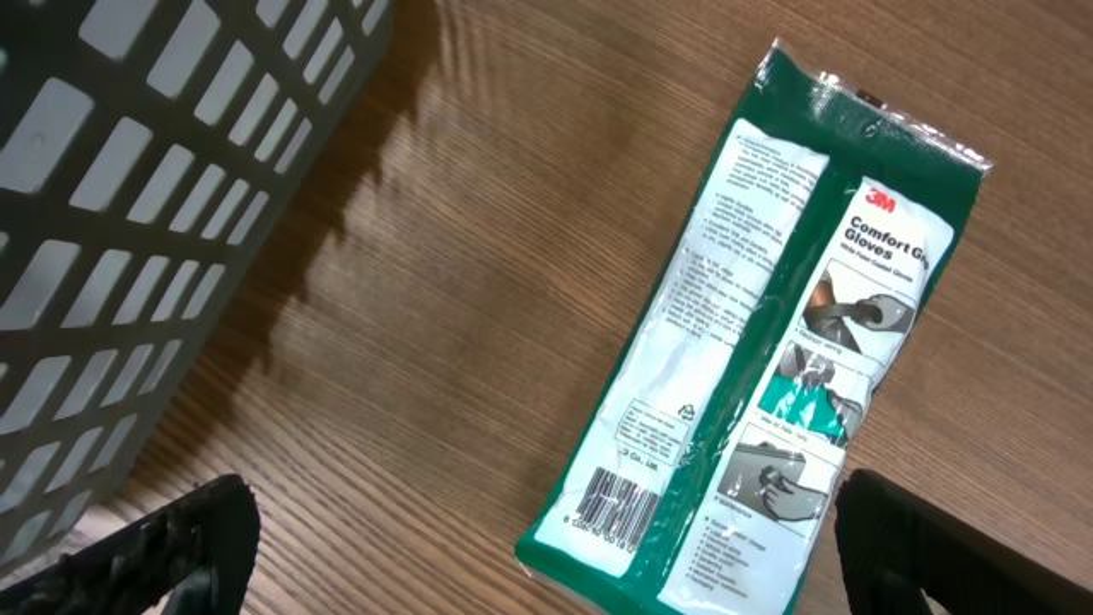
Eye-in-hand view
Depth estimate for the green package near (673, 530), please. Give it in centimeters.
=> 27.0cm.
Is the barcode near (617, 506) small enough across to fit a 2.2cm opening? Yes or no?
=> No.
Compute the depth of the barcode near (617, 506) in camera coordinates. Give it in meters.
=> 0.268m.
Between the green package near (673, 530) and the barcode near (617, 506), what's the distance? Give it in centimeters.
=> 3.1cm.
